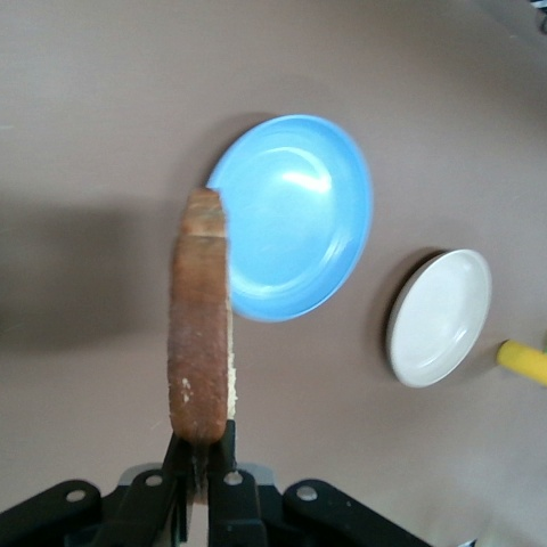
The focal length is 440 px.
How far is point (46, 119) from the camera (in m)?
0.318
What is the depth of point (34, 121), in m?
0.315
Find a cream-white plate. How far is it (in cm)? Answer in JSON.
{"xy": [440, 316], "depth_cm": 63.5}
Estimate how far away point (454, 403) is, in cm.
74.3
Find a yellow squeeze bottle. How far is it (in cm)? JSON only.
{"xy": [545, 369], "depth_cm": 73.3}
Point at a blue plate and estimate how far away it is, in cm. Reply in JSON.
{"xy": [303, 215], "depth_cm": 45.0}
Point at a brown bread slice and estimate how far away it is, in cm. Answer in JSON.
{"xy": [201, 326], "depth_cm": 13.7}
